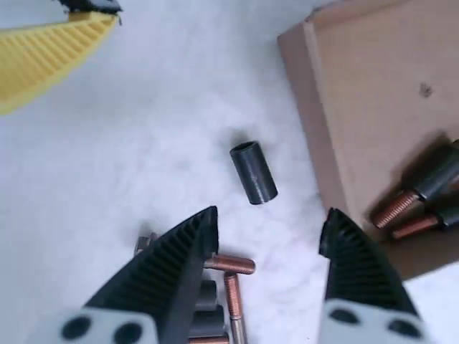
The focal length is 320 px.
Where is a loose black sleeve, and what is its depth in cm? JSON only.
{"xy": [253, 173], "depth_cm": 17.8}
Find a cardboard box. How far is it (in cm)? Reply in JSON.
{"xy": [373, 100], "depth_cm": 19.8}
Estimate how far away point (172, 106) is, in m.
0.17
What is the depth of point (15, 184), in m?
0.17
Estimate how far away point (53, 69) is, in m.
0.11
